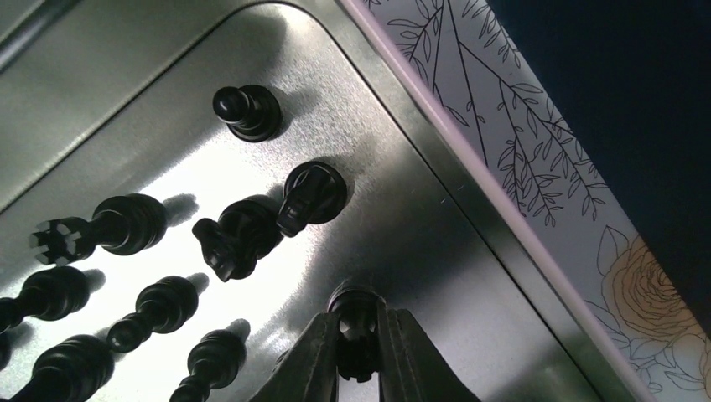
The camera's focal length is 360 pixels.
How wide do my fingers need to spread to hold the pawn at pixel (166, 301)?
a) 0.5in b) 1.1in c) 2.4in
a
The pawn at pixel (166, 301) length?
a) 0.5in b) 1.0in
b
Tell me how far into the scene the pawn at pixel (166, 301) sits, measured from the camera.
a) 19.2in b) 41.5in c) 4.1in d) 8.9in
c
